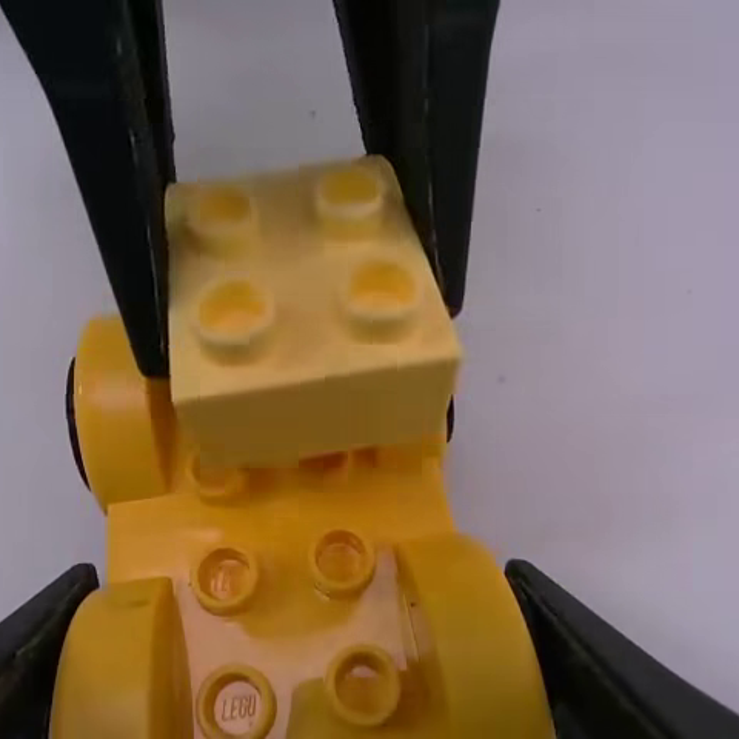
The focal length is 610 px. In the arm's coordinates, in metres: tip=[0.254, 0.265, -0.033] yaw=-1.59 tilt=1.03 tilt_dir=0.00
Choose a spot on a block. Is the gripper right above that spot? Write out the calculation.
Block: at (314, 345)
Where the gripper would land: (304, 598)
Offset right in the image ≈ 0.003 m
Offset up in the image ≈ 0.019 m
Image right, in the arm's axes = (cos(yaw), sin(yaw)) = (cos(-1.59), sin(-1.59)) = (-0.019, -1.000)
Image up, in the arm's axes = (-sin(yaw), cos(yaw)) = (1.000, -0.019)
Move = offset right · image right + offset up · image up = 0.003 · (-0.019, -1.000) + 0.019 · (1.000, -0.019) = (0.019, -0.003) m
Target = tip + move = (0.254, 0.265) + (0.019, -0.003) = (0.273, 0.262) m
Distance to move = √(0.019² + (-0.003)²) = 0.019 m
Lined up (within 0.02 m)? 0.019 < 0.02, so yes
